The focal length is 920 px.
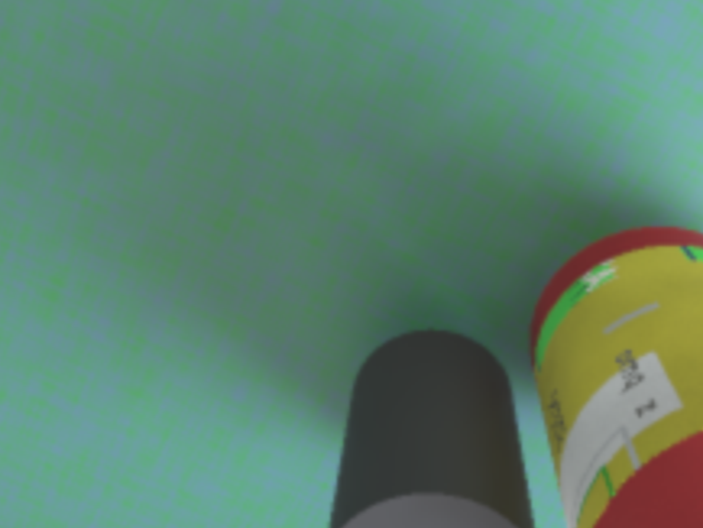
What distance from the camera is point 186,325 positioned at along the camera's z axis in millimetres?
248

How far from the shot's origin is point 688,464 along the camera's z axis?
0.139 metres

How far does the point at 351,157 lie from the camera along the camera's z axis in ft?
0.749

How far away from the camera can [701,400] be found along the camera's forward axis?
151 mm

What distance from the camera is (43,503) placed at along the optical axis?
273mm

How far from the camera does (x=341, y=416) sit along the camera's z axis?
0.833 feet

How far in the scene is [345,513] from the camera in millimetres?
181
